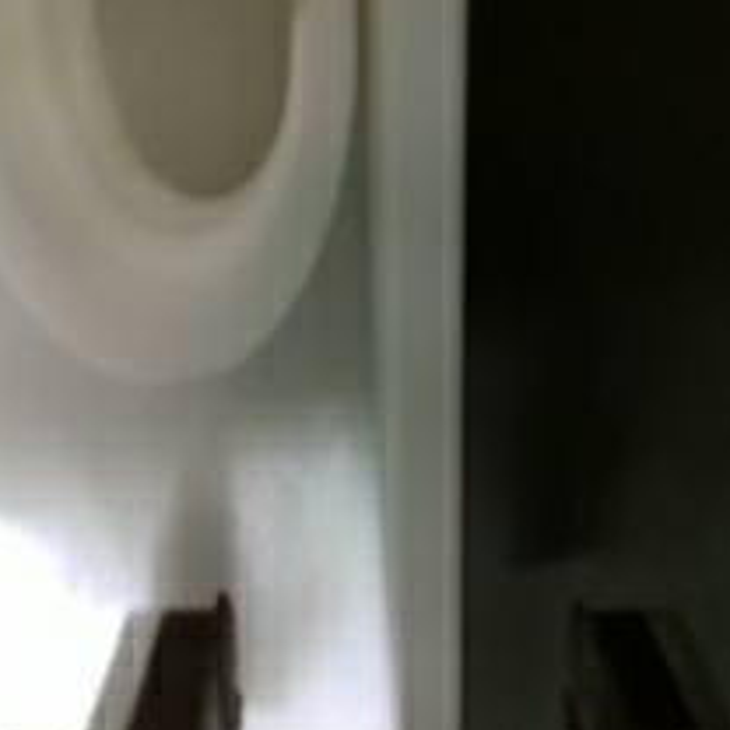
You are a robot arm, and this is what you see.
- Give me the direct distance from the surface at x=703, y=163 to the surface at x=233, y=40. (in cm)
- Around 8.3 cm, point to point.
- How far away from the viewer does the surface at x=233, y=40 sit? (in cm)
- It's about 9.2 cm away.
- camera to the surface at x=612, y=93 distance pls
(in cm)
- 9.6 cm from the camera.
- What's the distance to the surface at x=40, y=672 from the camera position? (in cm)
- 11.1 cm, roughly.
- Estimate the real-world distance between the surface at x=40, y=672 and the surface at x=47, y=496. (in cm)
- Around 2.3 cm, point to point.
